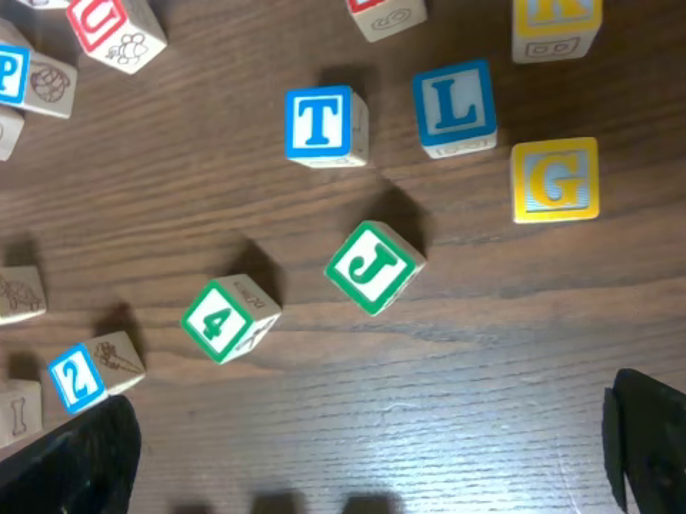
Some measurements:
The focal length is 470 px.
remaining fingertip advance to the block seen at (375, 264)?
Approximately 4.1 inches.

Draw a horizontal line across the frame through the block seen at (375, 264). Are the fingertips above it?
No.

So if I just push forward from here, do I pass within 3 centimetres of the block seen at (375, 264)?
yes

